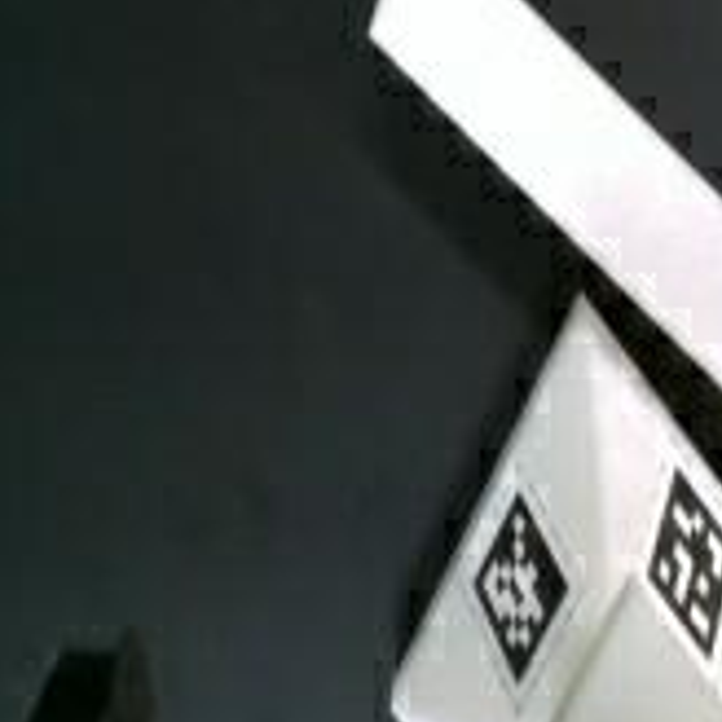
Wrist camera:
**I want to know how far the base block at [578, 578] is from the camera. Tell me briefly.**
Looks like 17 centimetres.

**What is the depth value of the border rail at [622, 160]? Tell me briefly.**
About 15 centimetres from the camera.

**Which object has the greater depth, point [213, 543] or point [605, 574]? Answer in a sentence.**
Point [213, 543] sits farther back.

